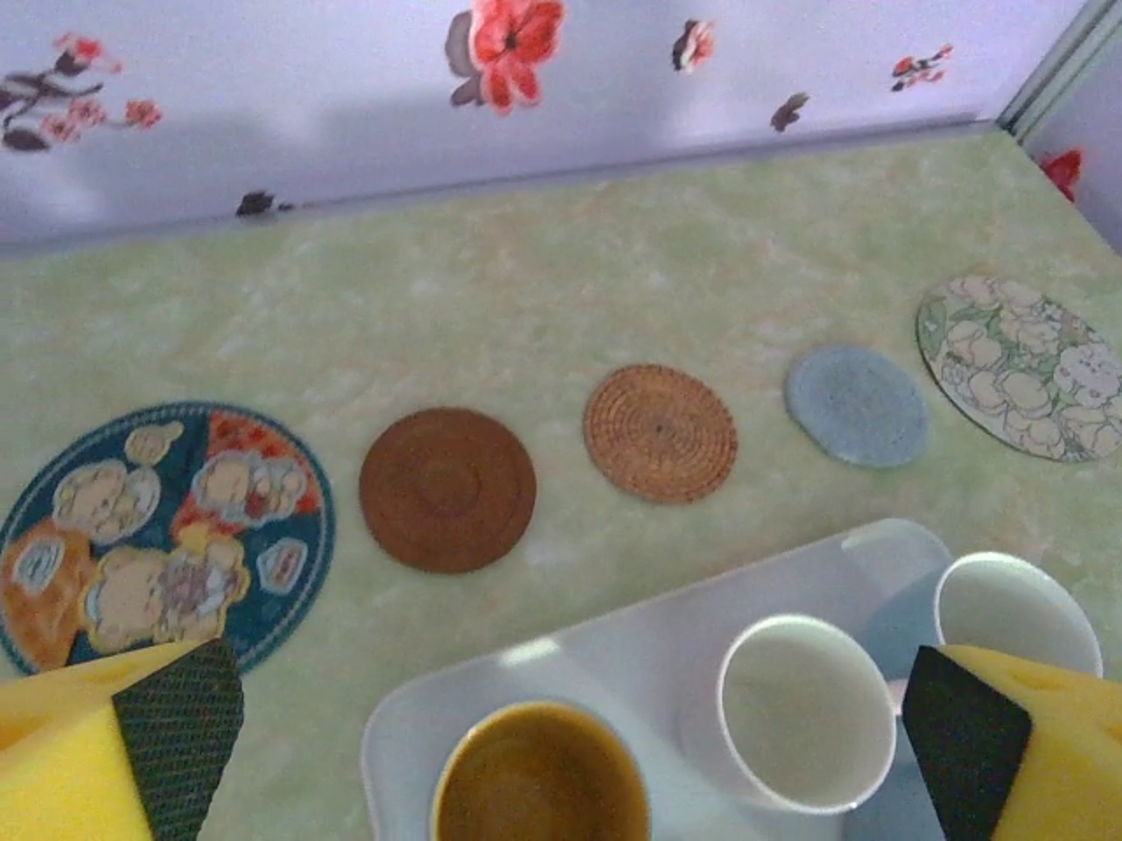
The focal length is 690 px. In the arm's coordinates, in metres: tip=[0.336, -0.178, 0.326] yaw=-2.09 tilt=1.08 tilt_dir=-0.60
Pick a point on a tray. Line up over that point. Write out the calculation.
Tray: pixel (621, 664)
Going straight down, the gripper lands at: (481, 793)
Error right in the image ≈ 0.076 m
Error up in the image ≈ 0.067 m
Image right, in the arm's axes = (cos(yaw), sin(yaw)) = (cos(-2.09), sin(-2.09)) = (-0.496, -0.868)
Image up, in the arm's axes = (-sin(yaw), cos(yaw)) = (0.868, -0.496)
Move = error right * image right + error up * image up = 0.076 * (-0.496, -0.868) + 0.067 * (0.868, -0.496) = (0.020, -0.099) m
Goal = tip + move = (0.336, -0.178) + (0.020, -0.099) = (0.356, -0.277) m
Length of the move = sqrt(0.020^2 + (-0.099)^2) = 0.101 m
Lined up before moving (within 0.02 m)? 0.101 >= 0.02, so no
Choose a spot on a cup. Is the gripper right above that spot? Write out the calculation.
Cup: pixel (789, 727)
Going straight down, the gripper lands at: (481, 793)
Error right in the image ≈ 0.162 m
Error up in the image ≈ 0.034 m
Image right, in the arm's axes = (cos(yaw), sin(yaw)) = (cos(-2.09), sin(-2.09)) = (-0.496, -0.868)
Image up, in the arm's axes = (-sin(yaw), cos(yaw)) = (0.868, -0.496)
Move = error right * image right + error up * image up = 0.162 * (-0.496, -0.868) + 0.034 * (0.868, -0.496) = (-0.051, -0.157) m
Goal = tip + move = (0.336, -0.178) + (-0.051, -0.157) = (0.285, -0.335) m
Length of the move = sqrt((-0.051)^2 + (-0.157)^2) = 0.165 m
Lined up (within 0.02 m)? 0.165 >= 0.02, so no
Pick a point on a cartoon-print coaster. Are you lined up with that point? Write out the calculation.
Cartoon-print coaster: pixel (181, 524)
Going straight down, the gripper lands at: (481, 793)
Error right in the image ≈ -0.185 m
Error up in the image ≈ 0.133 m
Image right, in the arm's axes = (cos(yaw), sin(yaw)) = (cos(-2.09), sin(-2.09)) = (-0.496, -0.868)
Image up, in the arm's axes = (-sin(yaw), cos(yaw)) = (0.868, -0.496)
Move = error right * image right + error up * image up = -0.185 * (-0.496, -0.868) + 0.133 * (0.868, -0.496) = (0.207, 0.095) m
Goal = tip + move = (0.336, -0.178) + (0.207, 0.095) = (0.543, -0.083) m
Length of the move = sqrt(0.207^2 + 0.095^2) = 0.228 m
Lined up (within 0.02 m)? 0.228 >= 0.02, so no
